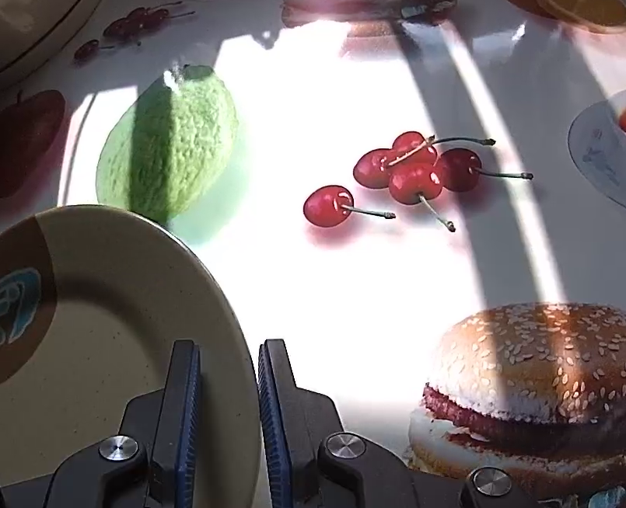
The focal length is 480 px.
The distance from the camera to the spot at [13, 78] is 27.1 centimetres.
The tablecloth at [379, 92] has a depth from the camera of 19.6 centimetres.
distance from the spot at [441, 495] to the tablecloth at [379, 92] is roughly 16.4 centimetres
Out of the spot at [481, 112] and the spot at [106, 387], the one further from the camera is the spot at [481, 112].
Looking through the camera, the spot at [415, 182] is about 17.7 centimetres away.
